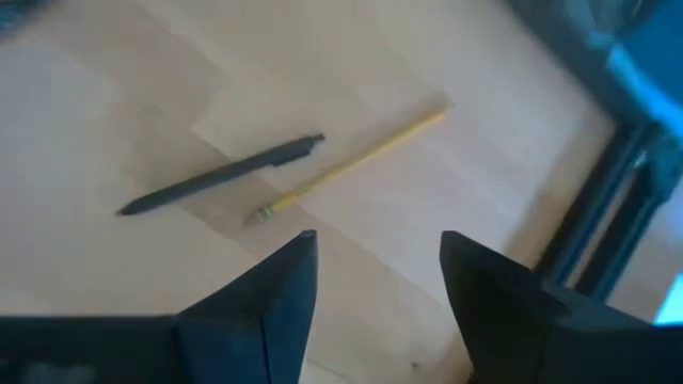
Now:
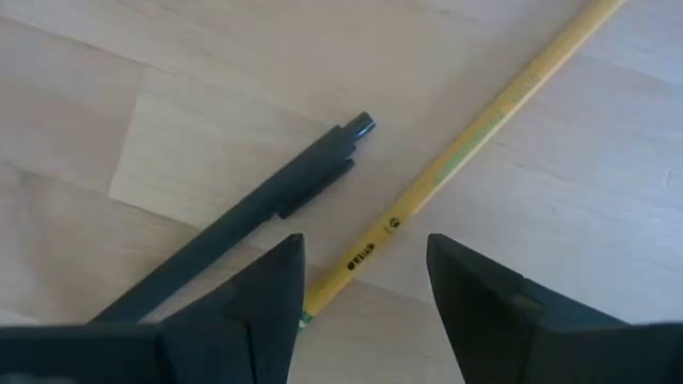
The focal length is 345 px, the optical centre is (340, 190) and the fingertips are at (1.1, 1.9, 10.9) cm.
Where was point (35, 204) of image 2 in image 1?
[149, 123]
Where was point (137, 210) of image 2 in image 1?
[201, 140]
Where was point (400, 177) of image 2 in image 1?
[332, 161]
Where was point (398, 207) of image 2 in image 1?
[326, 177]
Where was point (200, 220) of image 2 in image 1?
[231, 153]
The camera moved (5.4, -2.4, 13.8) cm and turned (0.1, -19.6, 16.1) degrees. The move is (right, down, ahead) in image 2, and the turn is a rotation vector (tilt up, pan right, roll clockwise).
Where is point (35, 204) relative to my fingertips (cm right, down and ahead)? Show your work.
Match in image 1: (149, 123)
Lens distortion: small
Without the rotation = (149, 123) rotated by (-0.1, 19.6, -16.1) degrees = (273, 165)
Shift in x = 273 - 35 = 238 px
Pixels from centre = 273 - 340 = -67 px
Depth = (focal length * move right - pixels from centre * move ahead) / shift = (345 * 5.4 - (-67) * 13.8) / 238 = (1863 - (-924.6)) / 238 = 2787.6 / 238 = 11.7 cm
Right of the camera: about -10.5 cm
Down from the camera: about 0.5 cm
Offset = (right, down, depth) - fingertips = (-10.5, 0.5, 11.7) - (1.1, 1.9, 10.9) = (-11.6, -1.4, 0.8) cm
Would the fingertips close on that exact spot? no
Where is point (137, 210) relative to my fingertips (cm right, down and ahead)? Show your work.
Match in image 1: (201, 140)
Lens distortion: small
Without the rotation = (201, 140) rotated by (-0.1, 19.6, -16.1) degrees = (317, 166)
Shift in x = 317 - 137 = 180 px
Pixels from centre = 317 - 340 = -23 px
Depth = (focal length * move right - pixels from centre * move ahead) / shift = (345 * 5.4 - (-23) * 13.8) / 180 = (1863 - (-317.4)) / 180 = 2180.4 / 180 = 12.1 cm
Right of the camera = (x - centre x) * depth / focal length = (137 - 340) * 12.1 / 345 = -7.1 cm
Down from the camera = (y - centre y) * depth / focal length = (210 - 190) * 12.1 / 345 = 0.7 cm
Offset = (right, down, depth) - fingertips = (-7.1, 0.7, 12.1) - (1.1, 1.9, 10.9) = (-8.2, -1.2, 1.2) cm
Would the fingertips close on that exact spot? no
